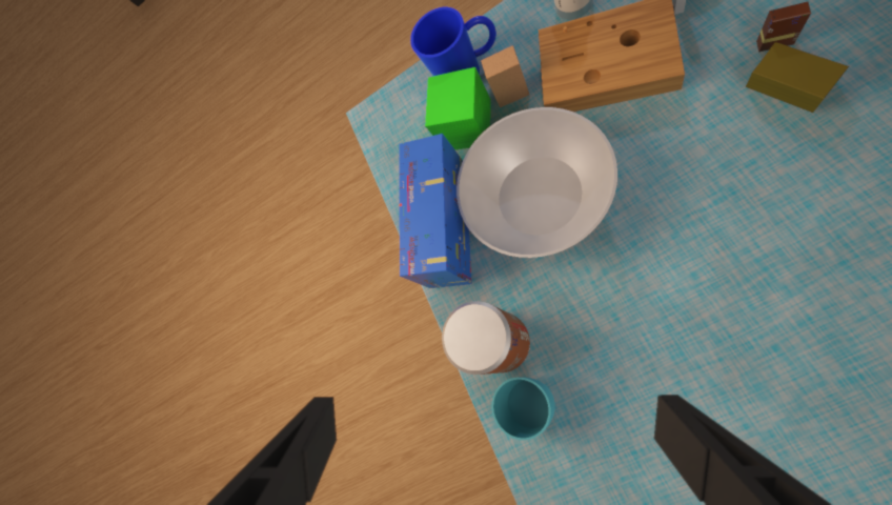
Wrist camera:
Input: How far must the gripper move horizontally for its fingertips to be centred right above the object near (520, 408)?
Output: 7.7 centimetres
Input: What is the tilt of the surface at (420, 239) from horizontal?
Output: 0 deg
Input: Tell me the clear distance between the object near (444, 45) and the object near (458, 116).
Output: 1.5 centimetres
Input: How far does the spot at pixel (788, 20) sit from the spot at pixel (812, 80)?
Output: 7.0 centimetres
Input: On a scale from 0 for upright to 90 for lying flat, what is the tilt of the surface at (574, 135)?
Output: 36 deg
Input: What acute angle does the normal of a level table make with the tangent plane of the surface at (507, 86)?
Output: 0 deg
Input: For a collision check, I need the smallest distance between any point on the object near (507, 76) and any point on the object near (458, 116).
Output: 0.9 centimetres
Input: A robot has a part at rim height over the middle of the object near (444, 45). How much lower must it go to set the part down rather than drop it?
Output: 9.0 centimetres
